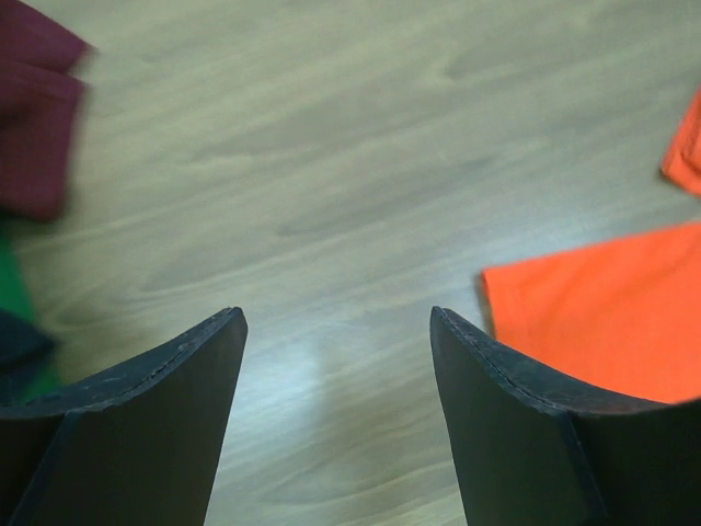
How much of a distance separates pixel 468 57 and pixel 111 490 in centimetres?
31.1

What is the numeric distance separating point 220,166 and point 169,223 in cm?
5.1

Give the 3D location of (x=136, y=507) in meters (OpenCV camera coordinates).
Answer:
(-0.039, 0.043, 0.077)

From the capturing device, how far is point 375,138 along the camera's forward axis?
0.930ft

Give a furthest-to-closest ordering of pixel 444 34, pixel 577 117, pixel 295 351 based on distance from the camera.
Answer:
pixel 444 34
pixel 577 117
pixel 295 351

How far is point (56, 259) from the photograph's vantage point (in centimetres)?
28.0

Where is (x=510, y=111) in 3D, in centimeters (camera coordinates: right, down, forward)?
(10.4, -10.4, 28.1)

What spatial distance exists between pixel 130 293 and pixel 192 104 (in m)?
0.137

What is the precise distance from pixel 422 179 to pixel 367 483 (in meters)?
0.184

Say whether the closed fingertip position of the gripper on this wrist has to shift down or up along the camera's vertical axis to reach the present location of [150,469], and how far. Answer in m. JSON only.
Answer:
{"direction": "down", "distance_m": 0.022}

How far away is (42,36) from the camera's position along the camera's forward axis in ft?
0.974

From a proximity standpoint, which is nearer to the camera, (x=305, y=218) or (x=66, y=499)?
(x=66, y=499)

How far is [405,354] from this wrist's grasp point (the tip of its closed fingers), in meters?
0.113

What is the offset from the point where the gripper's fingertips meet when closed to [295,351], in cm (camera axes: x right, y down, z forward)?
(-2.9, 3.3, 10.6)

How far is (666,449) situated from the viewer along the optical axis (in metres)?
0.042

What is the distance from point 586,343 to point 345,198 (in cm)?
16.7

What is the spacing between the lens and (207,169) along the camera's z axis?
0.287 m

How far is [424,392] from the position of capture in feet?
0.805

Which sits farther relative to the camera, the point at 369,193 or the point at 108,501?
the point at 369,193

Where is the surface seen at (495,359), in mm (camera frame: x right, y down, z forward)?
(31, 20, 94)

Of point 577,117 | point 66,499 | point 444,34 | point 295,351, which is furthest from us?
point 444,34

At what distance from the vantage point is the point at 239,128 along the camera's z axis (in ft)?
0.959

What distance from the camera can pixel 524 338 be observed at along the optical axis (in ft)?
0.807

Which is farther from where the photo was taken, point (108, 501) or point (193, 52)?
point (193, 52)

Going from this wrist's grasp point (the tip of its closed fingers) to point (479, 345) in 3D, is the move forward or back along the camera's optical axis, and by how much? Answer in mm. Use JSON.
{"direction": "back", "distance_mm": 46}

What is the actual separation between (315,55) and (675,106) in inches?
9.45

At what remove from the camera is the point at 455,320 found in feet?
0.411
